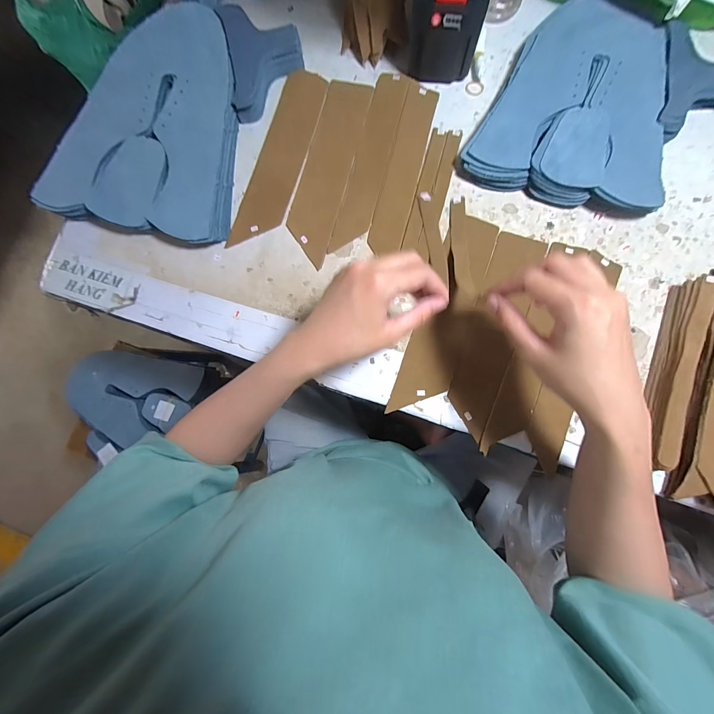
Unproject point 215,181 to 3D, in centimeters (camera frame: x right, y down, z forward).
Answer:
(-16.2, -20.1, 36.9)

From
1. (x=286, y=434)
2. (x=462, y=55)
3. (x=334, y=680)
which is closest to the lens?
(x=334, y=680)

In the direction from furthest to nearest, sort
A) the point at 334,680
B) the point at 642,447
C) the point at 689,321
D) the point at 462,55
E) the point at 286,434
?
the point at 286,434 → the point at 462,55 → the point at 689,321 → the point at 642,447 → the point at 334,680

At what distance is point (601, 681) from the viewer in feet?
0.62

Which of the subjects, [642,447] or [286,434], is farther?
[286,434]

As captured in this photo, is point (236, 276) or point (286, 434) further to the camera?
point (286, 434)

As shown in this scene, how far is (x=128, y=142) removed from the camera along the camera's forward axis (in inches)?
14.85

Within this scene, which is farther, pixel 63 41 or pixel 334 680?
pixel 63 41

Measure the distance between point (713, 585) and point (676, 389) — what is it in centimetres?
40.5

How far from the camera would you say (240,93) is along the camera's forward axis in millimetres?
383

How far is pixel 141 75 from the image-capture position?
1.280 feet

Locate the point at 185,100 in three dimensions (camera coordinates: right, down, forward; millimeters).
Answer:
(-203, -305, 384)

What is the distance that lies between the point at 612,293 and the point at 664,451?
0.19 m

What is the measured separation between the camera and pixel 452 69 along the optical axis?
0.38m

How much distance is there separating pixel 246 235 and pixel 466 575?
0.39 meters

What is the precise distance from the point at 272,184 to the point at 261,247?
8.1 cm

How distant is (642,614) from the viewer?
246mm

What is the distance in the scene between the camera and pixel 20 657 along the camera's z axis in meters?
0.13

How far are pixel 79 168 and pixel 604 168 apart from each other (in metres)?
0.58

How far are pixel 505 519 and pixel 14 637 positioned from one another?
0.55 meters

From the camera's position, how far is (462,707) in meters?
0.14

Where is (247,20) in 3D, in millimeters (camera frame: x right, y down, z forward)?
(-134, -413, 398)

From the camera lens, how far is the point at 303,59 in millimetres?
408
